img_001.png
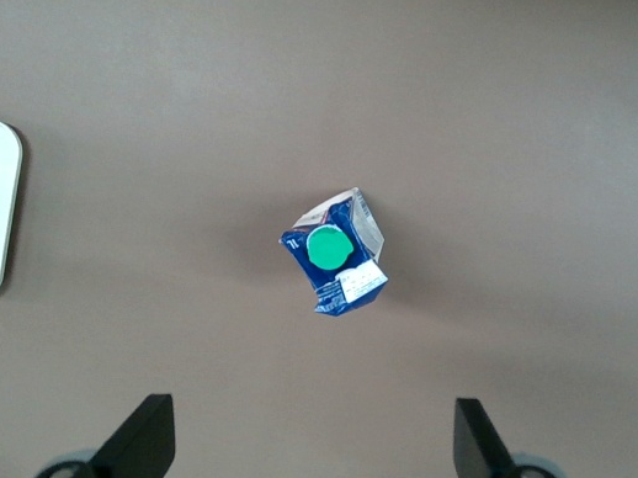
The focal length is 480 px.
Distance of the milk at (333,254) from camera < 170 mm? No.
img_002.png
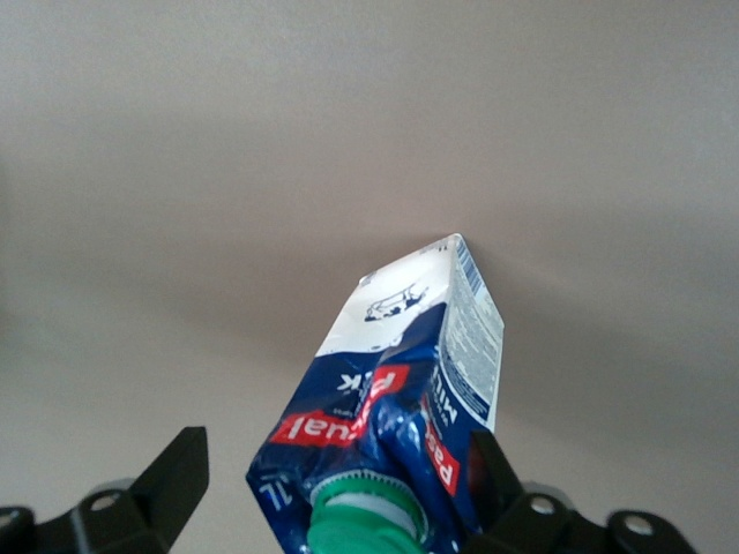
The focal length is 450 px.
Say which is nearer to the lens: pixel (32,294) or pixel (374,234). Closer: pixel (374,234)
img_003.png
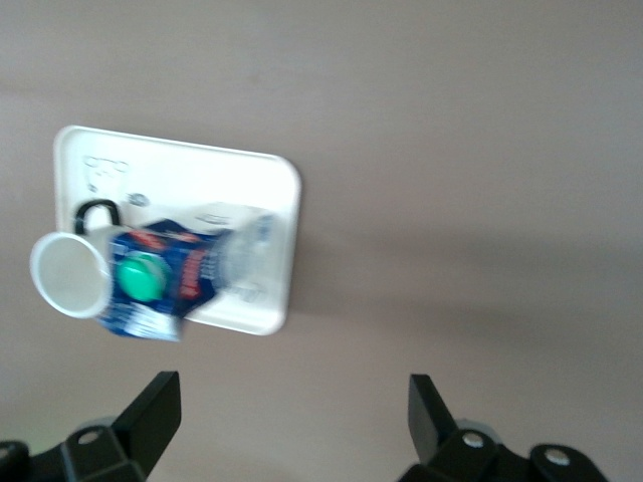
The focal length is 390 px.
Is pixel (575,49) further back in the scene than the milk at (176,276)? Yes.
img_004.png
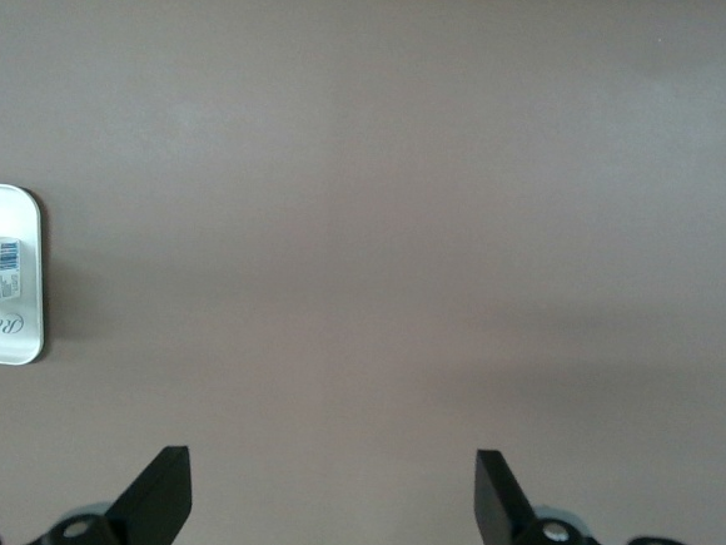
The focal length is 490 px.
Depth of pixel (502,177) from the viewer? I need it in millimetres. 552 mm from the camera.
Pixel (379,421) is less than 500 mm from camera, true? No.
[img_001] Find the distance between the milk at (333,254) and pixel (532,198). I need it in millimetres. Best guess: 289 mm.
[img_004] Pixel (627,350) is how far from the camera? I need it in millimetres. Pixel (627,350) sits about 579 mm away.
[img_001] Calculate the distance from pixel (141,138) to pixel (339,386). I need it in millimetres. It's about 377 mm.
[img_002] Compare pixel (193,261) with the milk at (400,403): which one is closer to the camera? Going with the milk at (400,403).
